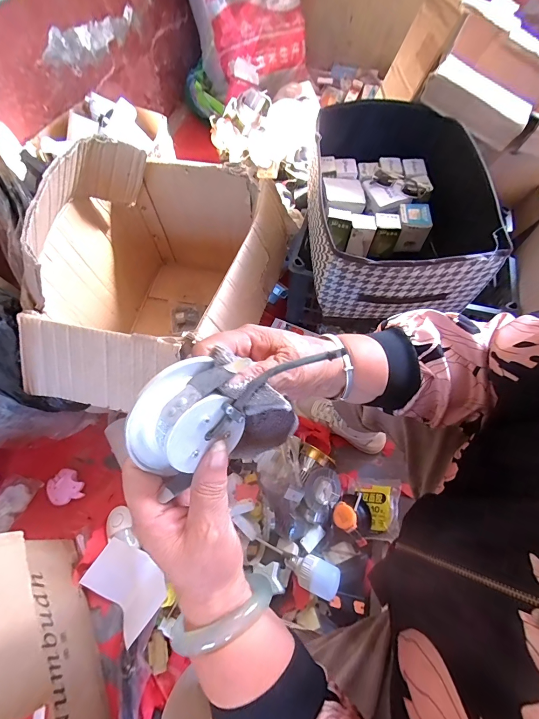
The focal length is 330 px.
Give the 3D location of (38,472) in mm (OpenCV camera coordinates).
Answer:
(-554, 270, 795)

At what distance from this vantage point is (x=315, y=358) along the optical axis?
0.223 meters

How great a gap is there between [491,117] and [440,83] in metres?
0.134

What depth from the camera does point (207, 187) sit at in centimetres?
83.4

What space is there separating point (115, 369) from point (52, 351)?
0.400 feet

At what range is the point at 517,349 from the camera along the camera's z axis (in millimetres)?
265

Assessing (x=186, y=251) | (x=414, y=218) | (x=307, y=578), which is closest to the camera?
(x=307, y=578)

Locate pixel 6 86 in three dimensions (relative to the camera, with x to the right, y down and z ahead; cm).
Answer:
(-71.8, -74.5, 90.4)

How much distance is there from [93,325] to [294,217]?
2.321 ft

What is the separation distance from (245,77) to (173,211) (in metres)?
0.905

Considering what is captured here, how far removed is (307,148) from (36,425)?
1.146 m

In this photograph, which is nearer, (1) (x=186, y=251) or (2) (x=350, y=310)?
(2) (x=350, y=310)

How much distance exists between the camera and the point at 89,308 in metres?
0.822

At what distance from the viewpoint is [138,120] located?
1042 millimetres

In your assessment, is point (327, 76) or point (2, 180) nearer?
point (2, 180)

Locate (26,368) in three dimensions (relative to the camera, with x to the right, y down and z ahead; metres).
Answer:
(-0.434, 0.016, 0.593)

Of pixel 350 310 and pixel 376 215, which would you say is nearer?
pixel 350 310

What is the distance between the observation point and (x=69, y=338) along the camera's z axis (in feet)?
1.879

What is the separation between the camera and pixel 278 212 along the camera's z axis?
79.0 centimetres

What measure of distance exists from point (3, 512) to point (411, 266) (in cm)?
96.6

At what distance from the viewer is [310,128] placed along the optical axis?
1208mm

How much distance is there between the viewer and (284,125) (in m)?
1.193

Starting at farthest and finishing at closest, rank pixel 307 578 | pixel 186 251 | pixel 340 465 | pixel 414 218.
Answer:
1. pixel 186 251
2. pixel 340 465
3. pixel 414 218
4. pixel 307 578
